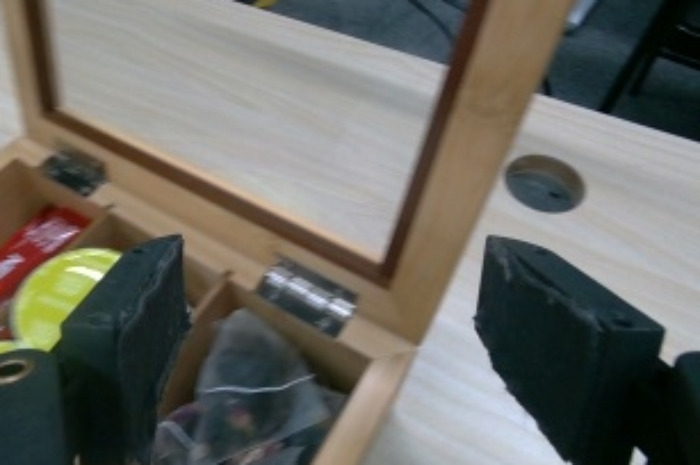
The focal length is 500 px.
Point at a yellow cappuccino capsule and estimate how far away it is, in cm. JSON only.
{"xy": [55, 286], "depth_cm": 20.4}
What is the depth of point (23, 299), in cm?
19.9
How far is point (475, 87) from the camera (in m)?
0.133
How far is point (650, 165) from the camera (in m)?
0.324
